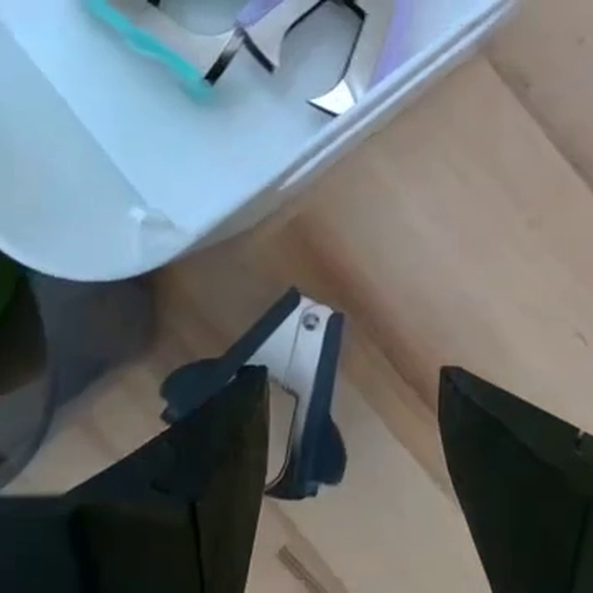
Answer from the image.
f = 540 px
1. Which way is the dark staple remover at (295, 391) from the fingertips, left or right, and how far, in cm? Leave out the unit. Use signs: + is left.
1.4
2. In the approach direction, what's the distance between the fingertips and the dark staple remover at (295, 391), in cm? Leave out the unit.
3.5
